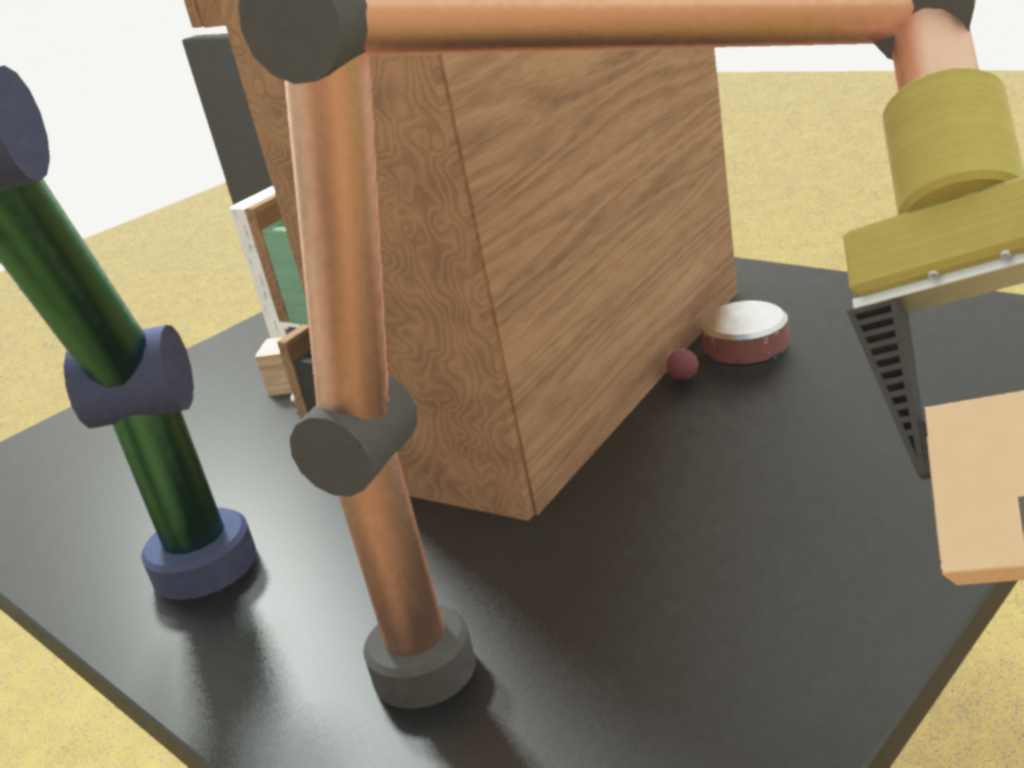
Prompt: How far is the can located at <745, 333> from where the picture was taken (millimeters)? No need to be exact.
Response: About 1021mm.

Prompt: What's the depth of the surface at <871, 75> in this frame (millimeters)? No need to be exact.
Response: About 5365mm.

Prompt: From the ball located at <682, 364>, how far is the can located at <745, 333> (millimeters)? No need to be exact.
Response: About 69mm.

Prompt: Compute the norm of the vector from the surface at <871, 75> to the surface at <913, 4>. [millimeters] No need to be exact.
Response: About 5236mm.

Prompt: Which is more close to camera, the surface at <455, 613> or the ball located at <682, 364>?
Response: The surface at <455, 613>.

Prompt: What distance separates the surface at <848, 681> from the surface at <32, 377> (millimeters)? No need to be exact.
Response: About 3679mm.

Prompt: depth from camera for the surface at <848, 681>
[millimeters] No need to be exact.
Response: About 652mm.

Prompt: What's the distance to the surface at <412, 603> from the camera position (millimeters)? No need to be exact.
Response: About 677mm.

